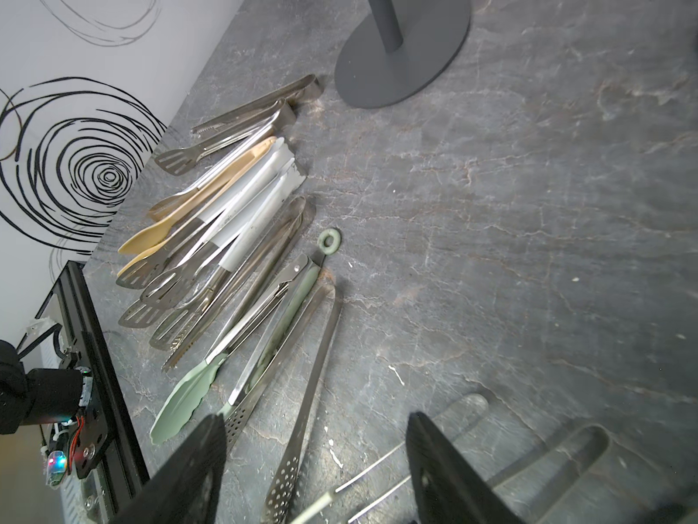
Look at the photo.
Q1. Camera-to-point at (x=551, y=473) range?
1: 17.2 centimetres
2: 35.9 centimetres
A1. 1: 17.2 centimetres

Q2. Depth of the point at (x=449, y=146) from the viewer?
1: 228.0 centimetres
2: 53.0 centimetres
3: 110.0 centimetres
4: 25.6 centimetres
A2. 4: 25.6 centimetres

Q3. Which sits further from the lens, the point at (x=35, y=95) or the point at (x=505, y=369)?
1: the point at (x=35, y=95)
2: the point at (x=505, y=369)
A3. 1: the point at (x=35, y=95)

Q4. Range to the point at (x=50, y=60)?
1: 72.9 centimetres
2: 23.9 centimetres
3: 41.7 centimetres
4: 13.6 centimetres
A4. 3: 41.7 centimetres

Q5. Distance of the point at (x=60, y=414) from the lens?
1: 347.4 centimetres
2: 72.5 centimetres
3: 33.1 centimetres
4: 158.7 centimetres
A5. 3: 33.1 centimetres

Q6. I want to know how far the point at (x=504, y=100) is from the camera.
1: 10.1 centimetres
2: 24.6 centimetres
3: 38.5 centimetres
4: 15.7 centimetres
A6. 2: 24.6 centimetres

Q7. What distance separates the point at (x=504, y=100) from the point at (x=35, y=95)?
1: 126.2 centimetres
2: 237.7 centimetres
3: 35.6 centimetres
4: 67.0 centimetres
A7. 4: 67.0 centimetres

